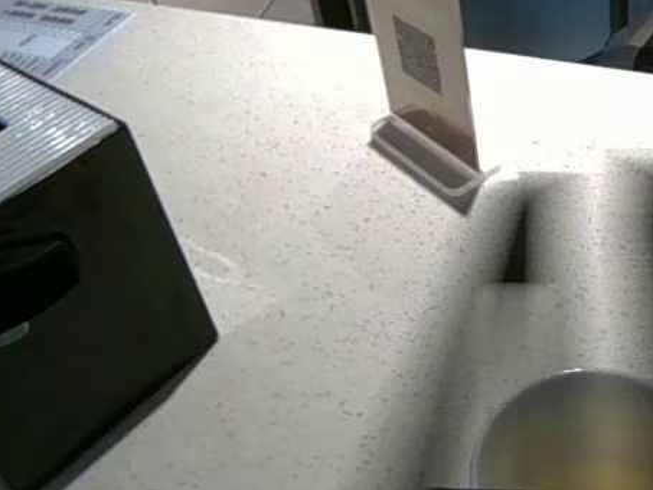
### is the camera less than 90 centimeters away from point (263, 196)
Yes

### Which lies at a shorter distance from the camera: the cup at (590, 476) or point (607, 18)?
The cup at (590, 476)

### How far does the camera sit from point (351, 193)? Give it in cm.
63.4 centimeters

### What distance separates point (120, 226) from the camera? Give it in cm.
48.1 centimeters

